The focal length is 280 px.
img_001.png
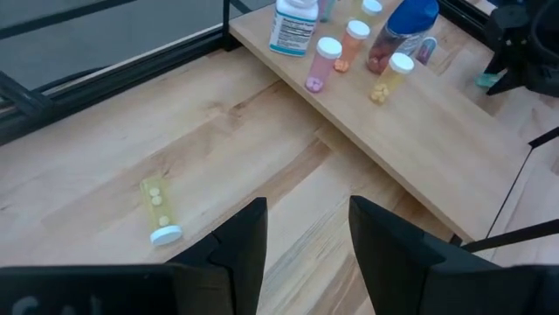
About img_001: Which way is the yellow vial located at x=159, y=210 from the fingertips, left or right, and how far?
Left: 5.2in.
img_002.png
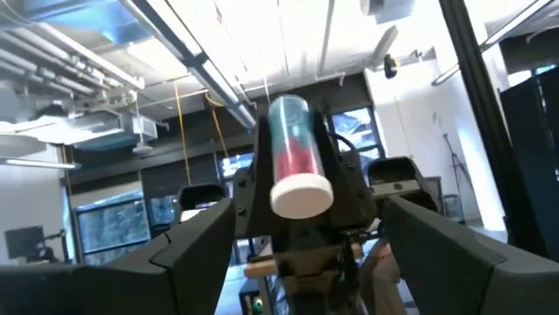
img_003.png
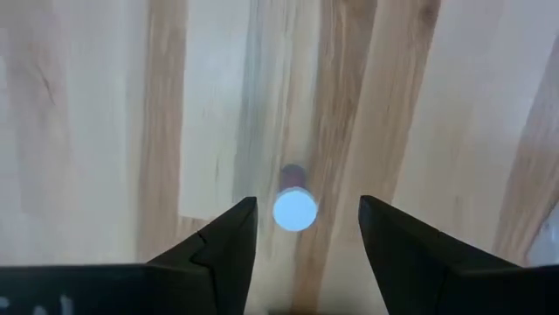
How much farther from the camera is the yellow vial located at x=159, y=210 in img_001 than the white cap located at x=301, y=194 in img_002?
6.3in.
